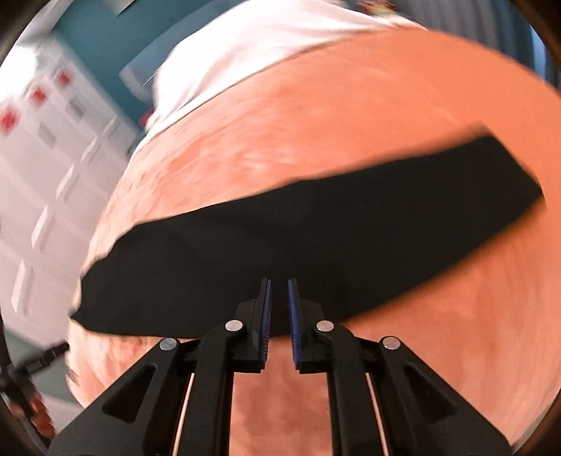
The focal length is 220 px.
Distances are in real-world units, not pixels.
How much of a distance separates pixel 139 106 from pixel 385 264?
2.412m

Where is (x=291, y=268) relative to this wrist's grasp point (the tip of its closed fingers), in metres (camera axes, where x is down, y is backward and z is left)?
(0.002, -0.076, -0.011)

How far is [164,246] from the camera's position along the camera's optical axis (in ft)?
1.055

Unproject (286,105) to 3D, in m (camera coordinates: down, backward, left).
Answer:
(-0.272, -0.424, -0.016)

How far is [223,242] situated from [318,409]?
21.5 centimetres

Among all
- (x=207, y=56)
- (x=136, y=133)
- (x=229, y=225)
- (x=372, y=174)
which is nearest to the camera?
(x=372, y=174)

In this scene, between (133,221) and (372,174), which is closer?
(372,174)

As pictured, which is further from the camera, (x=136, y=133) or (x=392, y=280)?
(x=136, y=133)

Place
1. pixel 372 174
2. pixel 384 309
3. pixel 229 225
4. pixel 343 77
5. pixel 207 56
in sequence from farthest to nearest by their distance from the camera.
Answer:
1. pixel 207 56
2. pixel 343 77
3. pixel 229 225
4. pixel 372 174
5. pixel 384 309

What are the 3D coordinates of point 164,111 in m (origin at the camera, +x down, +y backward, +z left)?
(-0.699, -1.020, 0.687)

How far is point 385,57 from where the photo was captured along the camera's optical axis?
414mm

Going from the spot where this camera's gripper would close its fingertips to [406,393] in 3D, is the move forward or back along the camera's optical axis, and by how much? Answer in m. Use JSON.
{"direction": "back", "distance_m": 0.091}

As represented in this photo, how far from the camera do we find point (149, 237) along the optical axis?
0.359m

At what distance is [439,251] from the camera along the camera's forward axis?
0.148 m

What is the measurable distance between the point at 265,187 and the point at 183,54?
116.8 cm

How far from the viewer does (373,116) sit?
284mm

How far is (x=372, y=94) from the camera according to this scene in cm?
32.2

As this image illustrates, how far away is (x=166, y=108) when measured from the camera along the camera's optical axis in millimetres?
989

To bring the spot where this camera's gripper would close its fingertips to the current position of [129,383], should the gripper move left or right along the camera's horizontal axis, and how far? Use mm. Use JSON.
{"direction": "left", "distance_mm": 46}

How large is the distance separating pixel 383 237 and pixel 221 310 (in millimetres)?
178

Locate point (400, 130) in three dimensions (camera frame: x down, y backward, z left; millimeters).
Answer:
(-135, -243, -169)

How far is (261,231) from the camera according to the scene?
248 millimetres

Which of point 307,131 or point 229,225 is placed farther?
point 307,131

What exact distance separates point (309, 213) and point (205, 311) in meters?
0.160

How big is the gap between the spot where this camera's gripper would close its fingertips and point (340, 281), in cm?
7.2

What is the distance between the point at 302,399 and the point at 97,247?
767 mm

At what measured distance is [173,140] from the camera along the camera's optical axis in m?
0.707
